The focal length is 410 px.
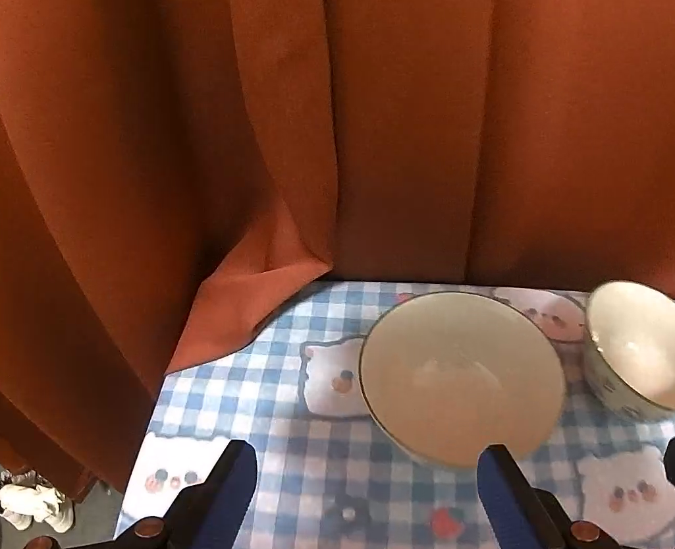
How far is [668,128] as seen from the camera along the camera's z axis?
224 mm

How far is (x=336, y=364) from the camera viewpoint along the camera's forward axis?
0.313 m

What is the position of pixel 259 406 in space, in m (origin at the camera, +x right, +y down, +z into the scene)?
(-0.059, 0.096, 0.287)

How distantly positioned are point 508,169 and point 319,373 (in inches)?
8.44

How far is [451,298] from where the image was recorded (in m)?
0.264

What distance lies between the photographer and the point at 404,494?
0.231 meters

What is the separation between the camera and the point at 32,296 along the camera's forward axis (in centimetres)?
32.1

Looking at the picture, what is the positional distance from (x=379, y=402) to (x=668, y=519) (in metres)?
0.246

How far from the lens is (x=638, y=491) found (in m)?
0.204

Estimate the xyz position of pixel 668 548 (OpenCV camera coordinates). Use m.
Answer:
(0.239, 0.184, 0.165)

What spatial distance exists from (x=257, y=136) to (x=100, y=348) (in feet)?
0.918

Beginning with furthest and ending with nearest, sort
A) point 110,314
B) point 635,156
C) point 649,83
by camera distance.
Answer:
1. point 110,314
2. point 635,156
3. point 649,83

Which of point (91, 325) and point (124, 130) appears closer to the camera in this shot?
point (124, 130)

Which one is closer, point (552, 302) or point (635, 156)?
point (635, 156)

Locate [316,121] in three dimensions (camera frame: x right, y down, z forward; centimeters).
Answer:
(-1.4, -9.4, 23.6)

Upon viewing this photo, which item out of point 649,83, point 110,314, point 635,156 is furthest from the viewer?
point 110,314

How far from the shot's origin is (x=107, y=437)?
20.18 inches

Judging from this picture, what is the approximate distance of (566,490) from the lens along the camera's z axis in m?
0.218

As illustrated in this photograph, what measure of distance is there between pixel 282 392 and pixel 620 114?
0.333 metres

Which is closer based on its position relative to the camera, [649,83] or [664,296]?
[649,83]

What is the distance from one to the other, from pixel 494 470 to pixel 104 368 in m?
0.428

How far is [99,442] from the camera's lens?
52.0 centimetres

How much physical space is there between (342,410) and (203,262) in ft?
0.707
